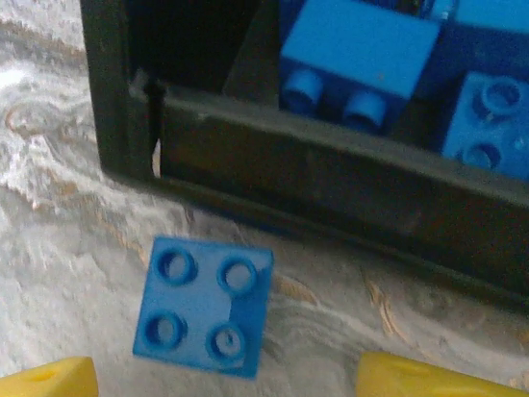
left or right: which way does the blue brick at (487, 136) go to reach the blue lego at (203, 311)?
left
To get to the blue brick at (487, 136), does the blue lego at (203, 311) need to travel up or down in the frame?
up
